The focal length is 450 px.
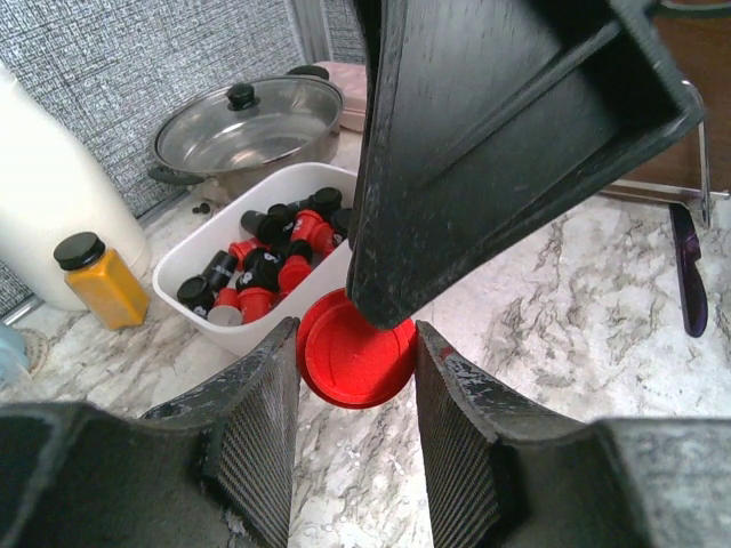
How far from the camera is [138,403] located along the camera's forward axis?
1.359 feet

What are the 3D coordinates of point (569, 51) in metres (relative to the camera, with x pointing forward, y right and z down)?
(0.086, 0.040, -0.044)

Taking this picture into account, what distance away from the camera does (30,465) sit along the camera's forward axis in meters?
0.03

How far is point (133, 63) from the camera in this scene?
0.60 m

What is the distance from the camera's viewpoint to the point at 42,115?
428 millimetres

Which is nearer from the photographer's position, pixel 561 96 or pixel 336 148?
pixel 561 96

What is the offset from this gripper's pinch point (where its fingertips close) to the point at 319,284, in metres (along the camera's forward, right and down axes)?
(0.273, -0.037, -0.009)

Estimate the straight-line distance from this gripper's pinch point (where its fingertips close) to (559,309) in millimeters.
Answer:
335

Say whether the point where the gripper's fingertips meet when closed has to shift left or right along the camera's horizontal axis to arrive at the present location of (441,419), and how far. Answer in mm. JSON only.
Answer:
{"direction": "right", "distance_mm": 22}

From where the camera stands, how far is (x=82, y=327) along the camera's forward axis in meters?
0.49

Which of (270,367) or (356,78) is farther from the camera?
(356,78)

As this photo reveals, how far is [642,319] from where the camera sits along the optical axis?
40.4 cm

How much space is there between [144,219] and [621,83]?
0.67 meters

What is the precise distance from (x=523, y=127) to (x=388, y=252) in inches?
1.53

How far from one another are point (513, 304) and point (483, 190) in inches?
14.26

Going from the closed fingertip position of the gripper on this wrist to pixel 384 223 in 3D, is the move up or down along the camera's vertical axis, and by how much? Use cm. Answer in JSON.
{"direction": "up", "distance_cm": 3.0}

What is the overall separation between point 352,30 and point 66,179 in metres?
0.56

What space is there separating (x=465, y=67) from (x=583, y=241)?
44.9cm

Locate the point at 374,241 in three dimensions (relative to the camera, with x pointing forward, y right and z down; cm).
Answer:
(10.1, 0.2, -0.8)

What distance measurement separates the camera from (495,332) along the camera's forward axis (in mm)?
415

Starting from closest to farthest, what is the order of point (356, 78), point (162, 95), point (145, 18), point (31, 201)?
1. point (31, 201)
2. point (145, 18)
3. point (162, 95)
4. point (356, 78)

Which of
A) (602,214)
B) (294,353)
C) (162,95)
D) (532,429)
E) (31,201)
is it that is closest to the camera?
(532,429)

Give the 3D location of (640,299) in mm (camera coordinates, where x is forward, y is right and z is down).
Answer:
(419, 260, 22)

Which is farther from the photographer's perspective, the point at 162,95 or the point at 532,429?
the point at 162,95

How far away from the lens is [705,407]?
342 millimetres

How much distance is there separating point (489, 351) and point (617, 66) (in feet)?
1.12

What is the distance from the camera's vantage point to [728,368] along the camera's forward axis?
1.184 feet
